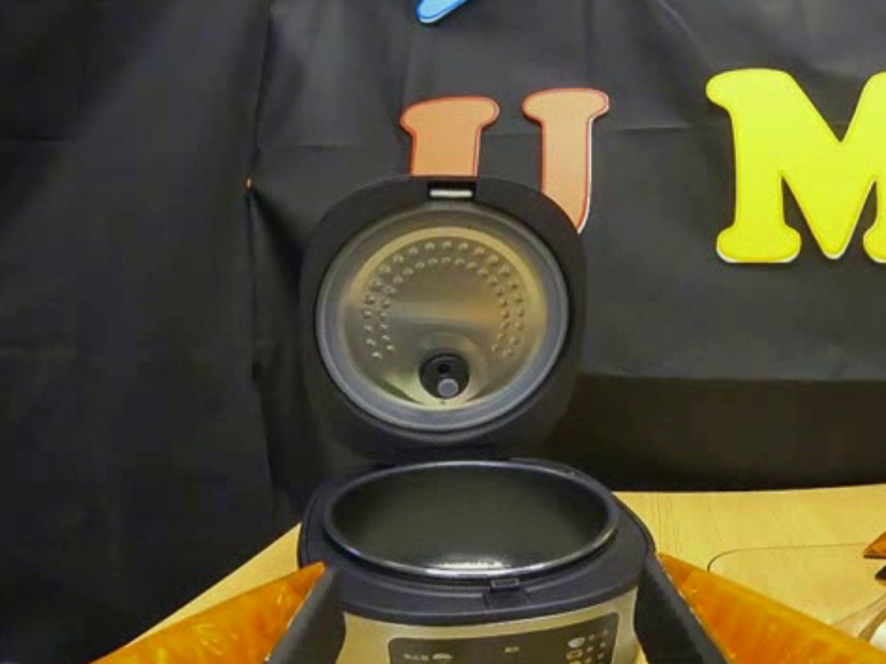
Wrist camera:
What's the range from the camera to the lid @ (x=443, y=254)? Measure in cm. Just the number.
42.2

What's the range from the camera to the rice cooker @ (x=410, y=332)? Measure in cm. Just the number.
44.7

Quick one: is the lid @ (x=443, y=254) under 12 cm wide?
no

